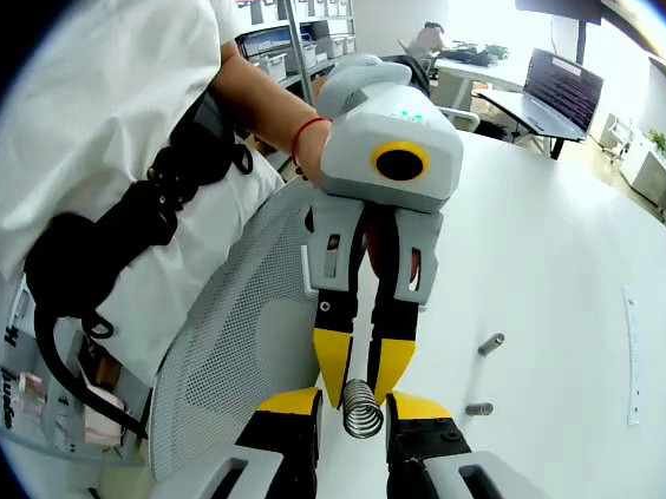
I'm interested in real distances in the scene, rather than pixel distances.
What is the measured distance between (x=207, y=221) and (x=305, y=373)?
0.780 feet

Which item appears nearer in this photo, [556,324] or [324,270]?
[324,270]

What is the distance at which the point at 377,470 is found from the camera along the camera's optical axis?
0.204 metres

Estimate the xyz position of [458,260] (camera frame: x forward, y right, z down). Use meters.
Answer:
(0.360, 0.198, 0.014)

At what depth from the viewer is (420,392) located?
25.6 cm

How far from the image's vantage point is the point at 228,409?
0.221 meters

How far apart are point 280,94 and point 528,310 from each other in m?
0.434

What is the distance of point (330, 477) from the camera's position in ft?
0.673

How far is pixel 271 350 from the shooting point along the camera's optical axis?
28.6cm

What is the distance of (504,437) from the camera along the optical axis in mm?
190

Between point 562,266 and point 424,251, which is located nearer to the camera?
point 424,251

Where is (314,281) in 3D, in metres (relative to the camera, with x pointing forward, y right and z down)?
(0.134, -0.010, 0.017)

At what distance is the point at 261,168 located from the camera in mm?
279

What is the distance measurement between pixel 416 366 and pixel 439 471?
0.266 m

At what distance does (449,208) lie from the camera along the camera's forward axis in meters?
0.430

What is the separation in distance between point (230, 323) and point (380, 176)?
0.226 meters

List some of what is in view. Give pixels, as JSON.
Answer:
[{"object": "mesh chair", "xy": [232, 350]}, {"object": "spring", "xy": [363, 405]}]

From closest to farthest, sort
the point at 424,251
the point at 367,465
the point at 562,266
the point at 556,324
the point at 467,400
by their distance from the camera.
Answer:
the point at 424,251
the point at 367,465
the point at 467,400
the point at 556,324
the point at 562,266
